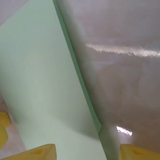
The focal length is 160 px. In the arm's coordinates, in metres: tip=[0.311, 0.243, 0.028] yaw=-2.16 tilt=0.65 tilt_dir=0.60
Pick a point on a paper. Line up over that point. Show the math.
Paper: at (37, 84)
Where the gripper would land: (103, 138)
Offset right in the picture ~ -0.061 m
Offset up in the picture ~ 0.030 m
Picture right, in the arm's axes = (cos(yaw), sin(yaw)) = (cos(-2.16), sin(-2.16)) = (-0.556, -0.831)
Picture up, in the arm's axes = (-sin(yaw), cos(yaw)) = (0.831, -0.556)
Move = offset right * picture right + offset up * picture up = -0.061 * (-0.556, -0.831) + 0.030 * (0.831, -0.556) = (0.059, 0.034) m
Target = tip + move = (0.311, 0.243) + (0.059, 0.034) = (0.370, 0.277) m
Length of the move = sqrt(0.059**2 + 0.034**2) = 0.068 m
Lined up before moving (within 0.02 m)? 0.068 >= 0.02, so no
